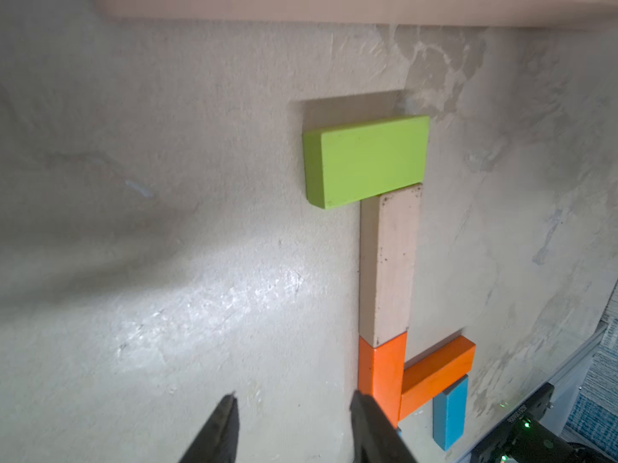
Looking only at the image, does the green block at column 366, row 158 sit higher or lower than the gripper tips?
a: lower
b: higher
b
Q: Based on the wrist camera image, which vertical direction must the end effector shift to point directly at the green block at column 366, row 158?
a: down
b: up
b
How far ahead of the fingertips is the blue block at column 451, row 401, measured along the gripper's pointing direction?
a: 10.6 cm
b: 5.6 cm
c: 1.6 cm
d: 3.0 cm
a
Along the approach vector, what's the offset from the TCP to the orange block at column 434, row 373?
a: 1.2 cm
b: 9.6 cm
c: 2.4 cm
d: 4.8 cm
b
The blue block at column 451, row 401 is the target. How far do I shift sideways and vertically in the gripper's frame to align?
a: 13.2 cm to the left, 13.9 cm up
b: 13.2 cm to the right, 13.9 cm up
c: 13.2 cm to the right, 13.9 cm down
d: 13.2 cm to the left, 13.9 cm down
c
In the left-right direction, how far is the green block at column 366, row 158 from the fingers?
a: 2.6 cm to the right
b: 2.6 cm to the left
a
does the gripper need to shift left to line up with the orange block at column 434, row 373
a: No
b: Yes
a
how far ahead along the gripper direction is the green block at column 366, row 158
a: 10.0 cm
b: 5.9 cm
b
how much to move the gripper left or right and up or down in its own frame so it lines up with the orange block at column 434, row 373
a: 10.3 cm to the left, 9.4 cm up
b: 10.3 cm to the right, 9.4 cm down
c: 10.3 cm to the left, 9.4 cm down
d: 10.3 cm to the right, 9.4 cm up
b
